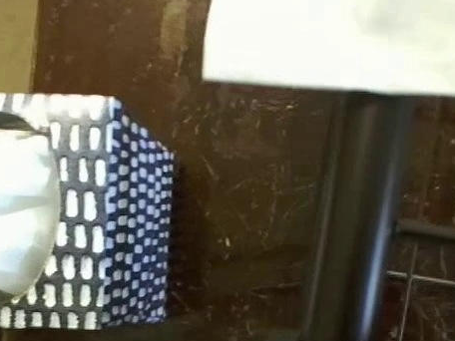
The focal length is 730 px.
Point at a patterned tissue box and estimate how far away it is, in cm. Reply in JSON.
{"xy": [98, 289], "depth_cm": 34.2}
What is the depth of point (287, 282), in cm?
46.4
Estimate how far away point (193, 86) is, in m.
0.472
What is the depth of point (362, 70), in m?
0.138
